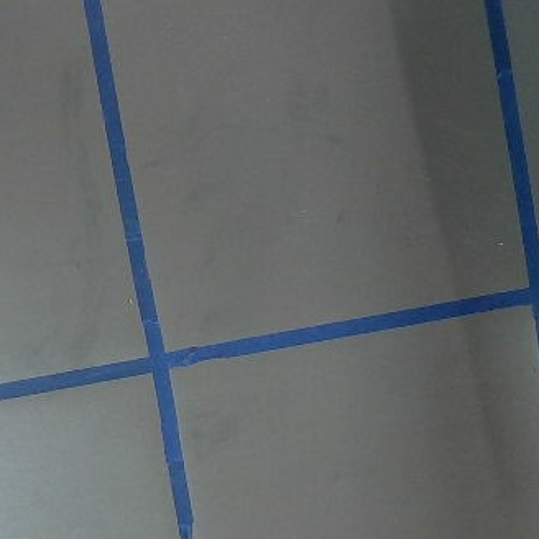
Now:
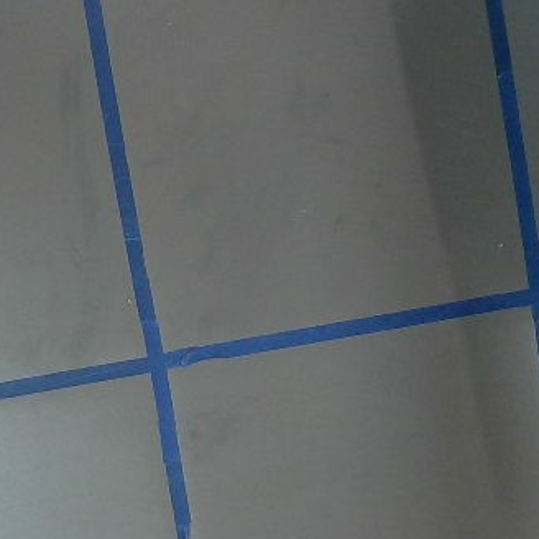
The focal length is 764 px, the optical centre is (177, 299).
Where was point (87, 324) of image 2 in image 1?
[89, 324]
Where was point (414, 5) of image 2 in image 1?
[414, 5]
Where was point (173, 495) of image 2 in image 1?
[175, 495]
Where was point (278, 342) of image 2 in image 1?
[280, 342]
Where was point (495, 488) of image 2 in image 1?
[497, 487]
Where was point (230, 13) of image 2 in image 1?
[231, 14]
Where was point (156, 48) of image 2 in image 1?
[157, 49]
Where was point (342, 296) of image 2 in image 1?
[343, 295]
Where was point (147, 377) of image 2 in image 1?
[149, 377]
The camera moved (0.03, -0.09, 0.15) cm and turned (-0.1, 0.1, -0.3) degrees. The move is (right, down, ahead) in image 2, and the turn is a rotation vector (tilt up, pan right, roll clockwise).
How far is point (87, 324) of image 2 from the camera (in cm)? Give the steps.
Same point in image 1: (89, 324)
Lens distortion: small
Without the rotation = (89, 324) rotated by (0.1, -0.1, 0.3) degrees = (88, 322)
Shift in y = 322 - 324 = -2 px, too small to triangulate
Depth ≈ 46.8 cm
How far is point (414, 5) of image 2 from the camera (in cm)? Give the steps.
Same point in image 1: (414, 5)
Lens distortion: small
Without the rotation = (414, 5) rotated by (0.1, -0.1, 0.3) degrees = (414, 5)
Shift in x = 414 - 414 = 0 px, too small to triangulate
Depth ≈ 46.0 cm
